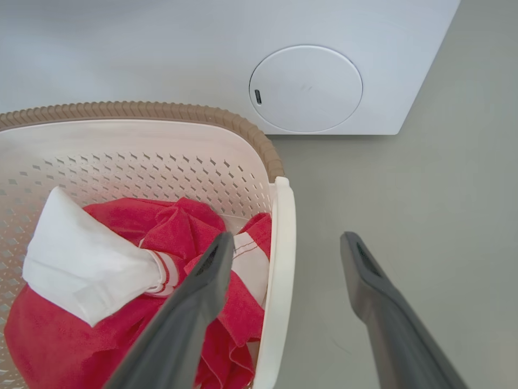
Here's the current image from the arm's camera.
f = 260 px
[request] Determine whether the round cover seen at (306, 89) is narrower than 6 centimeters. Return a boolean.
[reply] false
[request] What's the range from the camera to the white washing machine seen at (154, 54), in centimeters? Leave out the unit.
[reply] 18.9
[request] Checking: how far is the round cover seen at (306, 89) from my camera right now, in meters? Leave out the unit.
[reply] 0.217
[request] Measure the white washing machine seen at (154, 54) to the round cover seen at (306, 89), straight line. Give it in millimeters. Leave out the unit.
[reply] 118
